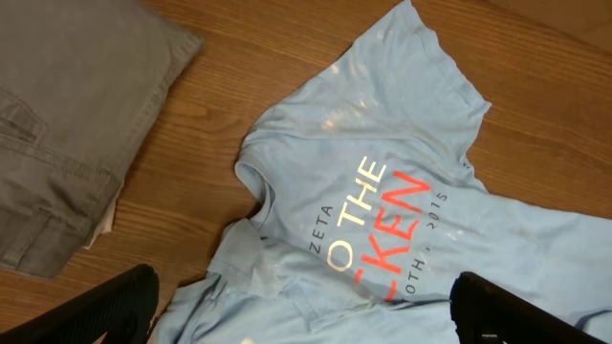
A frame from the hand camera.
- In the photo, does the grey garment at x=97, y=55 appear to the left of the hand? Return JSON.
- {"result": true}
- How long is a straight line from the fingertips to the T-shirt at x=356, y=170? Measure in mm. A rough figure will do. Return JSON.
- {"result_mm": 295}
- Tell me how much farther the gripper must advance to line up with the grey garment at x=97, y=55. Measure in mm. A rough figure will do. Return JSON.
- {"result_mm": 210}
